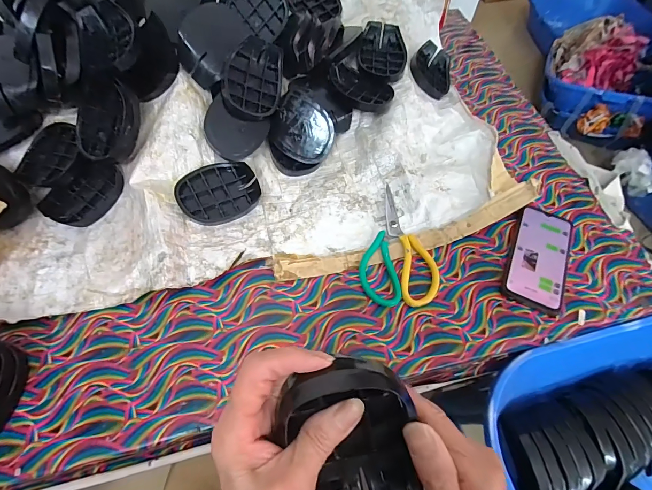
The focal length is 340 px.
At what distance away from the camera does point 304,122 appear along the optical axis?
20.32 inches

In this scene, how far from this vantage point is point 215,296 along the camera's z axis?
0.446 meters

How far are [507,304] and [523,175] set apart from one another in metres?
0.244

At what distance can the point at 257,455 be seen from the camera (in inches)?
7.40

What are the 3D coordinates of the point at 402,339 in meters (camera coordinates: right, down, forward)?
(0.096, 0.119, 0.420)

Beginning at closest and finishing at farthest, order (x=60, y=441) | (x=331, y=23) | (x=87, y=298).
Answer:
(x=60, y=441) → (x=87, y=298) → (x=331, y=23)

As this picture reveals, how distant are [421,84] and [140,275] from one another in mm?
577

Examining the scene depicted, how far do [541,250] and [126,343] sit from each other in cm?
57.1

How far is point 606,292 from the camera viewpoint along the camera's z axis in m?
0.463

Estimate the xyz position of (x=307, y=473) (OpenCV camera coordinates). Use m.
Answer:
(-0.010, 0.125, 0.184)

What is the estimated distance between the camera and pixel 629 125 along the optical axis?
1.411 m

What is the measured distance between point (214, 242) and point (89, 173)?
0.238 m

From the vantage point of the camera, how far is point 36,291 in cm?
44.0

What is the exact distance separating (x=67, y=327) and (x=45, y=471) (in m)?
0.154

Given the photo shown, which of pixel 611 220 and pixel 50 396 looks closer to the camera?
pixel 50 396

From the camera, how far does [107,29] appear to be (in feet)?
1.650

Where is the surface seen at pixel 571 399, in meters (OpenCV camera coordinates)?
(0.386, 0.244, 0.529)

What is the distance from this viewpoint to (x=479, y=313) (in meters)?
0.442

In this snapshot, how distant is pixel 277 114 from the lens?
0.527 metres

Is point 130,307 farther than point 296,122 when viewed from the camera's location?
No

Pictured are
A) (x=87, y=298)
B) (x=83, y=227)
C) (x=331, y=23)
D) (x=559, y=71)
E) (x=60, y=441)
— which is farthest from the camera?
(x=559, y=71)

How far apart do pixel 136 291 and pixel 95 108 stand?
283mm

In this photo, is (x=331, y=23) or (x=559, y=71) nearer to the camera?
(x=331, y=23)
